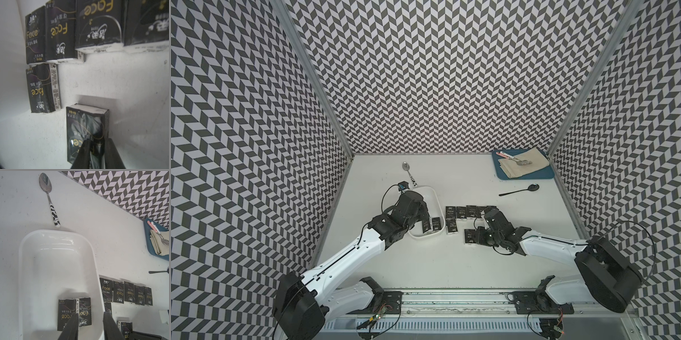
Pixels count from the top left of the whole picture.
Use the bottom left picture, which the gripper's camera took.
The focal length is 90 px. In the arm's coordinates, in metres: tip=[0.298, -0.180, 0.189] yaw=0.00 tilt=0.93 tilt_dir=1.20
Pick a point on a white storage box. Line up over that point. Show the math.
White storage box: at (93, 264)
Spot straight below the gripper: (53, 303)
Gap right in the picture ≈ 0.084 m
Gap up in the picture ≈ 0.090 m
Picture right, in the arm's axes = (cos(yaw), sin(yaw)) = (cos(0.00), sin(0.00)) = (1.000, 0.000)
Picture up, in the arm's axes = (-sin(yaw), cos(yaw)) = (0.000, 1.000)
Move = gap right * picture right + gap up * picture up = 0.084 * (1.000, 0.000) + 0.090 * (0.000, 1.000) = (0.084, 0.090) m
Target = tip + move = (0.298, -0.180) + (0.084, 0.090) = (0.382, -0.090) m
Distance to move = sqrt(0.084^2 + 0.090^2) = 0.123 m
Lined up before the move (within 0.02 m)? 0.123 >= 0.02, so no
